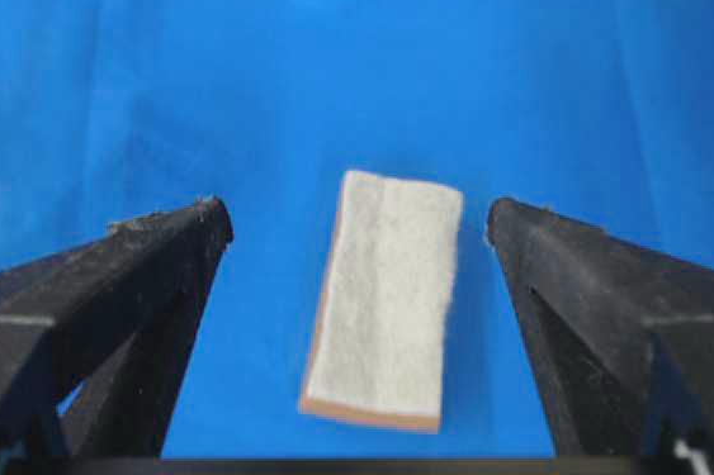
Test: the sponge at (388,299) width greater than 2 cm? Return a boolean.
true
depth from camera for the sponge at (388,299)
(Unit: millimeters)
355 mm
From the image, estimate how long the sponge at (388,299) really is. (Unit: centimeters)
11.0 cm
